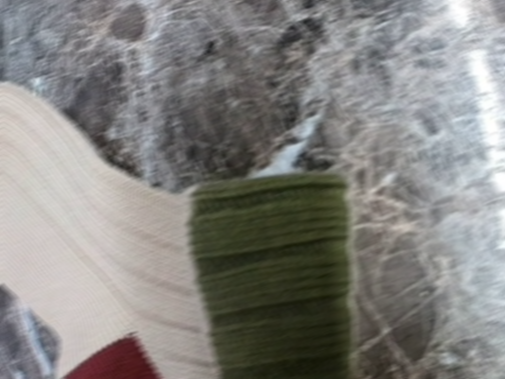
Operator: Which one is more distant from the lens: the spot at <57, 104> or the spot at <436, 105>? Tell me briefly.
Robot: Farther: the spot at <57, 104>
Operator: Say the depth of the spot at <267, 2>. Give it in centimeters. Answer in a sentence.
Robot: The depth is 11.6 cm.
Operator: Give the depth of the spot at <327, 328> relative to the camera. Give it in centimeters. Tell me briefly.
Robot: Roughly 7.3 cm.
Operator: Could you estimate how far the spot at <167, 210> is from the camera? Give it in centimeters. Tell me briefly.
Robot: 11.3 cm, roughly.
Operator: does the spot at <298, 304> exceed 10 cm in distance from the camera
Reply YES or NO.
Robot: NO
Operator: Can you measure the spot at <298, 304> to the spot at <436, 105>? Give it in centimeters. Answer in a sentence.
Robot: That's roughly 6.5 cm.
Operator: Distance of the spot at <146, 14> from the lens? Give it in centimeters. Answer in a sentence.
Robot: The depth is 13.2 cm.
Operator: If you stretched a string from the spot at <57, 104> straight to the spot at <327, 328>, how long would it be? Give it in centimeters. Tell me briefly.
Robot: About 13.1 cm.
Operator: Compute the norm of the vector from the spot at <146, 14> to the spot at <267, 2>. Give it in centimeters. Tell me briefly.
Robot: About 4.6 cm.
